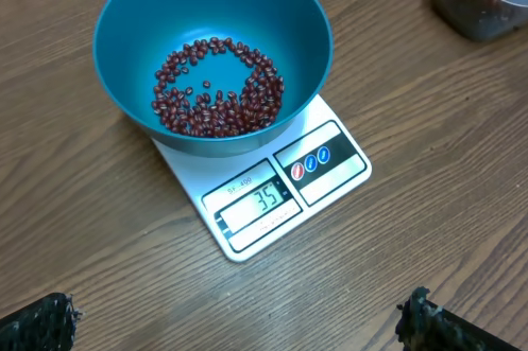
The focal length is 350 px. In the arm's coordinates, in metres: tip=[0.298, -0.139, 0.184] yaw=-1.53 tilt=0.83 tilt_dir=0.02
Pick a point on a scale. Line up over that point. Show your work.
Scale: at (258, 190)
Where the gripper would land: (234, 321)
Gap right in the picture ≈ 0.019 m
Gap up in the picture ≈ 0.104 m
Picture right, in the arm's axes = (cos(yaw), sin(yaw)) = (cos(-1.53), sin(-1.53)) = (0.041, -0.999)
Picture up, in the arm's axes = (-sin(yaw), cos(yaw)) = (0.999, 0.041)
Move = gap right · picture right + gap up · picture up = 0.019 · (0.041, -0.999) + 0.104 · (0.999, 0.041) = (0.105, -0.015) m
Goal = tip + move = (0.298, -0.139) + (0.105, -0.015) = (0.403, -0.154) m
Length of the move = √(0.105² + (-0.015)²) = 0.106 m
Lined up before moving (within 0.02 m)? 0.106 ≥ 0.02, so no
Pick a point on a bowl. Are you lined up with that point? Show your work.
Bowl: at (146, 30)
Where the gripper would land: (234, 321)
Gap right in the picture ≈ -0.077 m
Gap up in the picture ≈ 0.224 m
Picture right, in the arm's axes = (cos(yaw), sin(yaw)) = (cos(-1.53), sin(-1.53)) = (0.041, -0.999)
Picture up, in the arm's axes = (-sin(yaw), cos(yaw)) = (0.999, 0.041)
Move = gap right · picture right + gap up · picture up = -0.077 · (0.041, -0.999) + 0.224 · (0.999, 0.041) = (0.221, 0.086) m
Goal = tip + move = (0.298, -0.139) + (0.221, 0.086) = (0.519, -0.053) m
Length of the move = √(0.221² + 0.086²) = 0.237 m
Lined up (within 0.02 m)? 0.237 ≥ 0.02, so no
